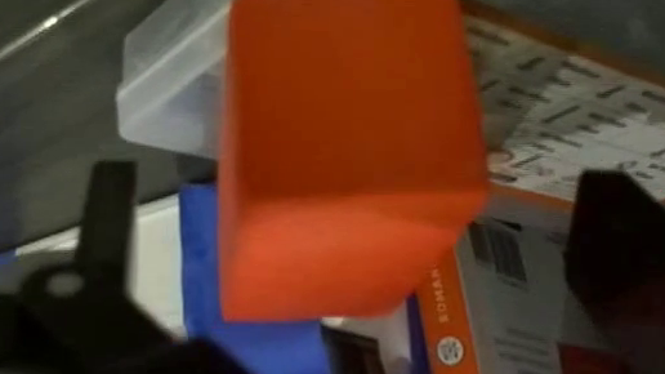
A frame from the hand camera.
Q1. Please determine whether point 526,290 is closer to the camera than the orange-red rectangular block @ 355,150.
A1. No

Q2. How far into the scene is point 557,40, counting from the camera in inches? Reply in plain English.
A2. The distance from the camera to point 557,40 is 7.2 inches.

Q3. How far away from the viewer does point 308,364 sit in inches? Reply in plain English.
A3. The depth of point 308,364 is 10.2 inches.

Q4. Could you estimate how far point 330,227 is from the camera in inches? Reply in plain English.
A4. The z-distance from the camera to point 330,227 is 5.8 inches.

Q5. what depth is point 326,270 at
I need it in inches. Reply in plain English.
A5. Measured from the camera, point 326,270 is 6.7 inches away.

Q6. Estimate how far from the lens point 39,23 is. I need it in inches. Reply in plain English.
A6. The camera sees point 39,23 at a depth of 8.1 inches.

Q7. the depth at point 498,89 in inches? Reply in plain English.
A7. The distance between the lens and point 498,89 is 7.9 inches.

